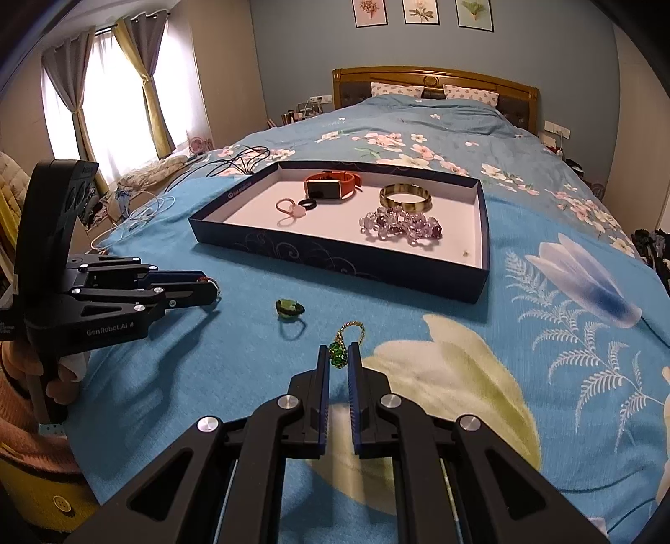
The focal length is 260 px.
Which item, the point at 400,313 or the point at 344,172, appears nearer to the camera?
the point at 400,313

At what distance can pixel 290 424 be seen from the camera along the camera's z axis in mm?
68

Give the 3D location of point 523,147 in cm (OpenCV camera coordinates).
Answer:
(92.0, -70.2, 86.9)

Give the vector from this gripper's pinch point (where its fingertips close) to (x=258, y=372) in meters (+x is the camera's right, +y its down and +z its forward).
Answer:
(-0.049, 0.014, 0.019)

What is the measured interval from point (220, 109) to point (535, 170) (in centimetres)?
258.9

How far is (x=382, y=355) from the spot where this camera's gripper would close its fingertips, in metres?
0.033

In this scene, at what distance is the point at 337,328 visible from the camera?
0.547 feet

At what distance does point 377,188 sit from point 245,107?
2741 mm

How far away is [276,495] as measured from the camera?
0.042 m

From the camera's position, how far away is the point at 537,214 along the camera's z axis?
244mm

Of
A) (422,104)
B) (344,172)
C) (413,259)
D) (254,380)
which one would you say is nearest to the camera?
(254,380)

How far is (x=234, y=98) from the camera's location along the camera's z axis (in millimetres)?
1935

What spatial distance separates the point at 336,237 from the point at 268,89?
300.4cm

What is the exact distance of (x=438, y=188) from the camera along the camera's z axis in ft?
0.940

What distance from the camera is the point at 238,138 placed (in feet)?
7.294

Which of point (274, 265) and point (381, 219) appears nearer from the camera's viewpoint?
point (274, 265)

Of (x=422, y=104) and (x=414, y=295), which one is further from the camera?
(x=422, y=104)

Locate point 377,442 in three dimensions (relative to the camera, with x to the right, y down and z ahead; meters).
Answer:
(0.011, 0.042, 0.061)

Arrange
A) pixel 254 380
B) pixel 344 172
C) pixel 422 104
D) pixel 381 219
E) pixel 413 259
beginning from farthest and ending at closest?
1. pixel 422 104
2. pixel 344 172
3. pixel 381 219
4. pixel 413 259
5. pixel 254 380

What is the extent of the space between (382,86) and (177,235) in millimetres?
2125

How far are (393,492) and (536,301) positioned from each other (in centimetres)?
17.4

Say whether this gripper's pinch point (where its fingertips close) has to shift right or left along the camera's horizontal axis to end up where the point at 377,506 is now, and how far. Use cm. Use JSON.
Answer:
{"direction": "right", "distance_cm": 1.8}

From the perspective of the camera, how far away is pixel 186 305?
0.159 metres

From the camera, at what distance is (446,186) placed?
0.922 feet

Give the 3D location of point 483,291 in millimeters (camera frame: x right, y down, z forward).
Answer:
(113, 2, 175)

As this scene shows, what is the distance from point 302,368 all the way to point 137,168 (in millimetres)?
2697

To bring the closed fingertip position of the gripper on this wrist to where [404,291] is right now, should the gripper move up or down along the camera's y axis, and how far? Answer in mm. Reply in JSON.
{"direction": "up", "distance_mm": 35}
